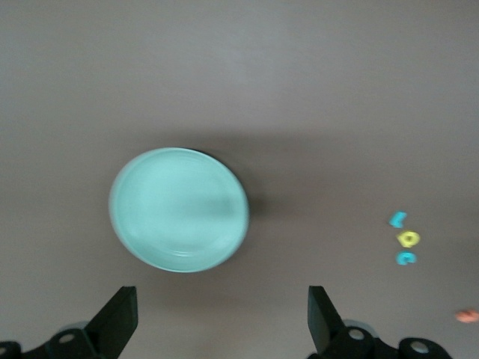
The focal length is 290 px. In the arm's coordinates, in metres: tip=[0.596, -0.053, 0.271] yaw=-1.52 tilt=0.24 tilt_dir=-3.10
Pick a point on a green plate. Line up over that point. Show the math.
Green plate: at (178, 203)
Spot straight below the gripper: (234, 163)
Offset right in the image ≈ -0.087 m
Offset up in the image ≈ -0.060 m
Image right, in the arm's axes = (cos(yaw), sin(yaw)) = (cos(-1.52), sin(-1.52)) = (0.051, -0.999)
Image up, in the arm's axes = (-sin(yaw), cos(yaw)) = (0.999, 0.051)
Move = offset right × image right + offset up × image up = -0.087 × (0.051, -0.999) + (-0.060) × (0.999, 0.051) = (-0.064, 0.084) m
New position = tip + move = (0.596, -0.053) + (-0.064, 0.084) = (0.532, 0.031) m
Length of the move = √((-0.064)² + 0.084²) = 0.106 m
Lined up before moving (within 0.02 m)? 0.106 ≥ 0.02, so no
